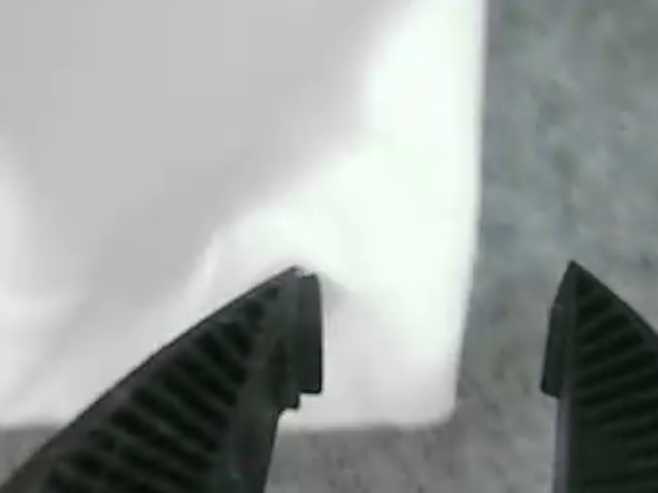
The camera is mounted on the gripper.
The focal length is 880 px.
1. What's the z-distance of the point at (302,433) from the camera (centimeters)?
15.7 cm.
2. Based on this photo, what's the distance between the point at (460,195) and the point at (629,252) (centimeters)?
2.8 cm.
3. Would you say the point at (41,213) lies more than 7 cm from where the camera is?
Yes.
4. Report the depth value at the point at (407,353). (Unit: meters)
0.146 m.
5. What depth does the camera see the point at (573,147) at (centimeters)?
12.4 cm.
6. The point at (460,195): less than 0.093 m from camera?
No.
